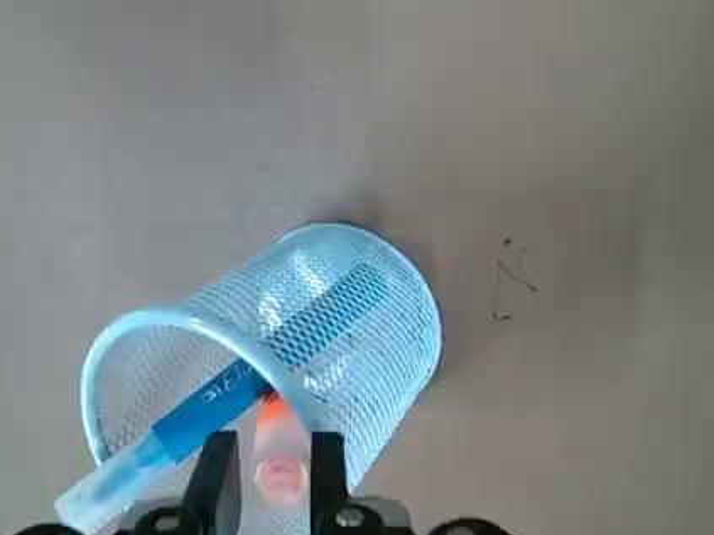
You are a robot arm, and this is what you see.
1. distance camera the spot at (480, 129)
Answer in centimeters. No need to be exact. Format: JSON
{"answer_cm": 22}
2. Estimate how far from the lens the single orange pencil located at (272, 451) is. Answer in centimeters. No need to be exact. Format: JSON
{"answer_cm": 18}
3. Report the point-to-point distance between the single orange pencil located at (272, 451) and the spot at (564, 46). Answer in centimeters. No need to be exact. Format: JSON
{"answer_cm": 15}
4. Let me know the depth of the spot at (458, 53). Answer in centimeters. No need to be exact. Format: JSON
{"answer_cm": 22}
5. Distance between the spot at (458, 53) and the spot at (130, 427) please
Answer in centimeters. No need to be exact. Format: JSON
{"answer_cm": 16}
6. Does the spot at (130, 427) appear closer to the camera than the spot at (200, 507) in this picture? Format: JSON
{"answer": false}
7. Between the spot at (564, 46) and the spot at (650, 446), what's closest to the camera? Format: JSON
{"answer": "spot at (564, 46)"}
